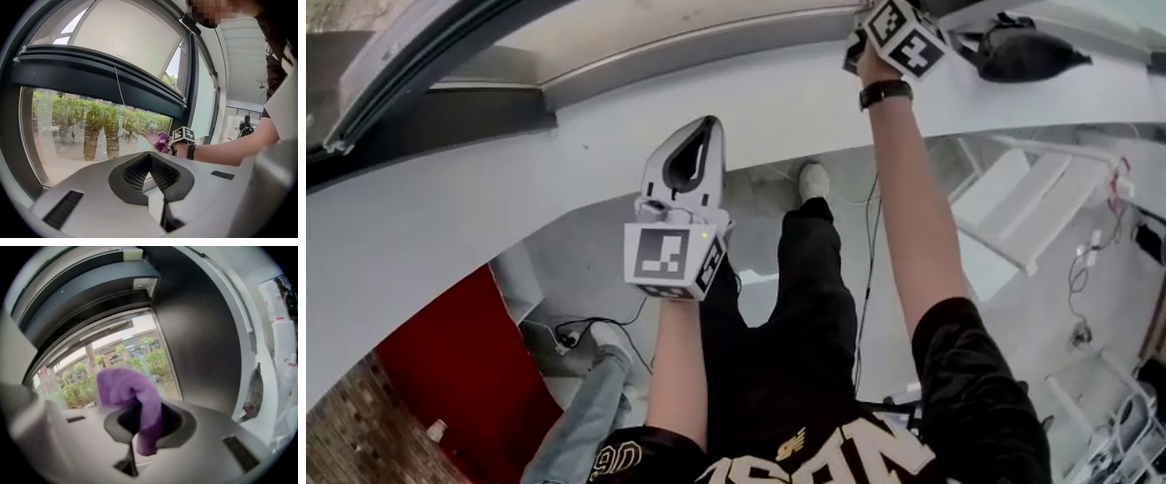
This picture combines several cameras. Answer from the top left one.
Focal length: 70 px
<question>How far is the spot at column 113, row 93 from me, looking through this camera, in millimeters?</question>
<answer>about 176 millimeters</answer>
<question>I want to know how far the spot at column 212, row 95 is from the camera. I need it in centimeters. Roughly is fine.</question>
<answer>about 121 centimeters</answer>
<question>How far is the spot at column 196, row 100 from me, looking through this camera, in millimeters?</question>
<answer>about 382 millimeters</answer>
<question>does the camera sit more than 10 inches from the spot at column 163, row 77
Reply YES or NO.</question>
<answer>YES</answer>
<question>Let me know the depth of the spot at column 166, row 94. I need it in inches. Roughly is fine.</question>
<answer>about 11 inches</answer>
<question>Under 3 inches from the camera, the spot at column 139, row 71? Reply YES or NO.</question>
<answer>NO</answer>
